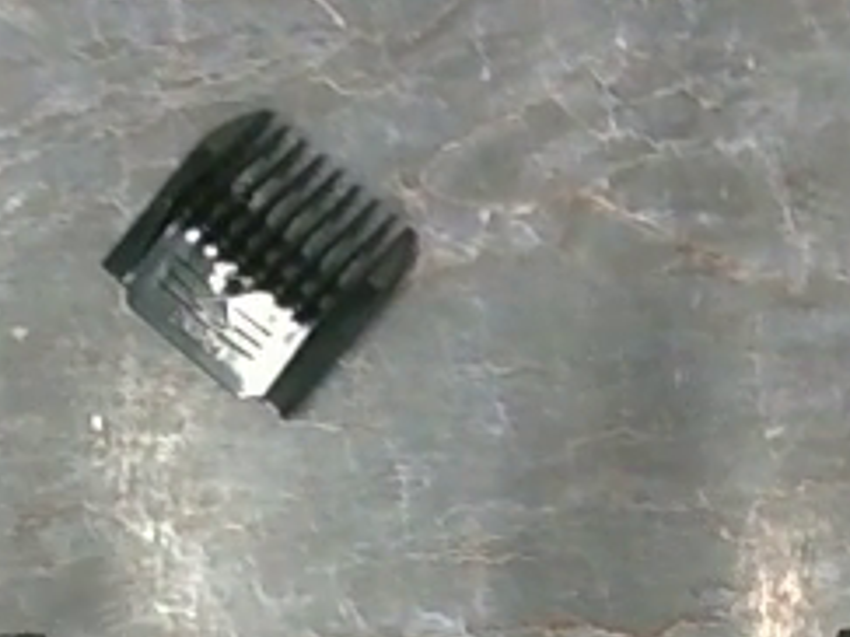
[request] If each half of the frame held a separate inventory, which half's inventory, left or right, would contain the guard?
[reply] left
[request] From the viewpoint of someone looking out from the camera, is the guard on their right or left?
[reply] left
